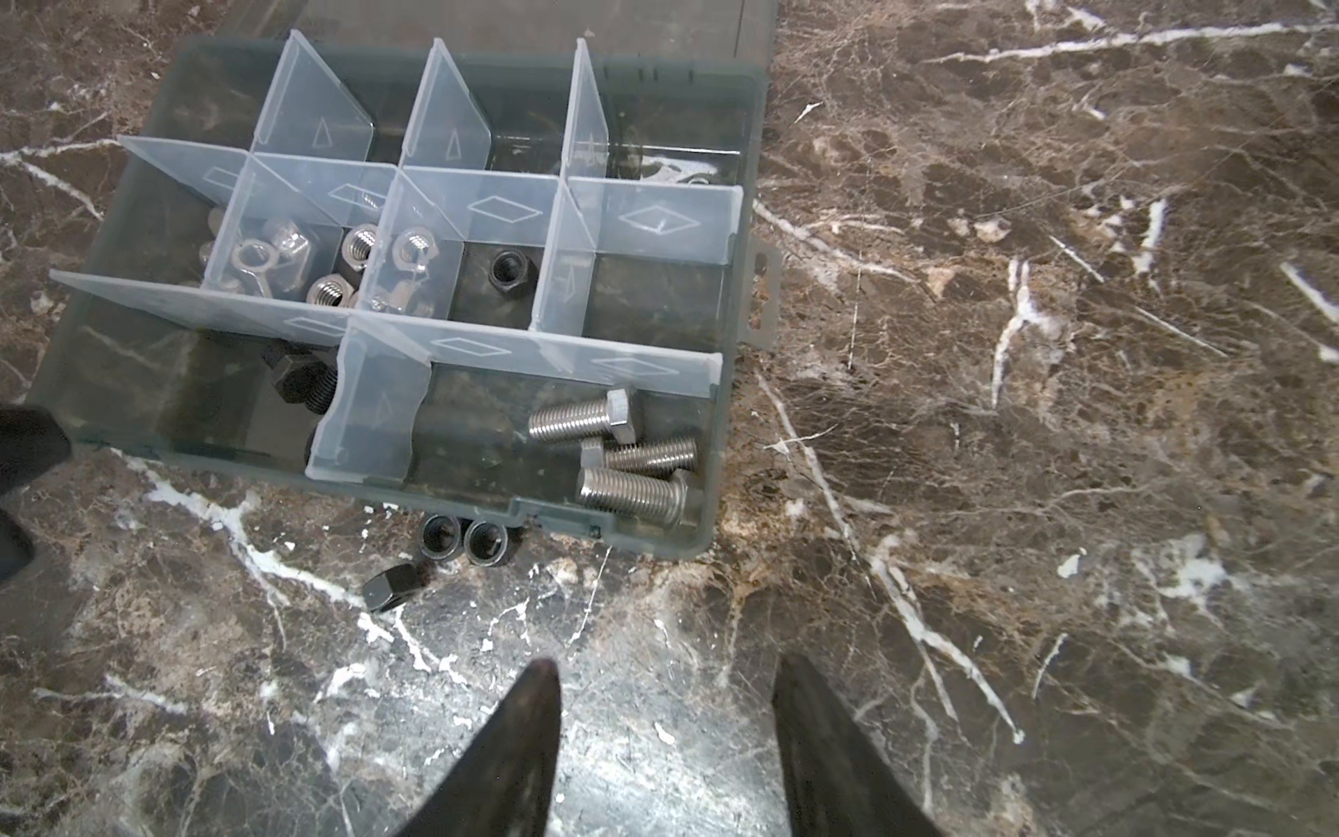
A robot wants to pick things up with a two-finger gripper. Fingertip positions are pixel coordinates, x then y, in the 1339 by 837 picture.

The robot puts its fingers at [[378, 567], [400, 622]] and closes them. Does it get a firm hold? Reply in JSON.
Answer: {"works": true}

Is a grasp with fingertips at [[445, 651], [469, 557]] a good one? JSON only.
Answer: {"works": false, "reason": "misses"}

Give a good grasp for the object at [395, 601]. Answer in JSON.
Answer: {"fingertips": [[379, 558], [411, 624]]}

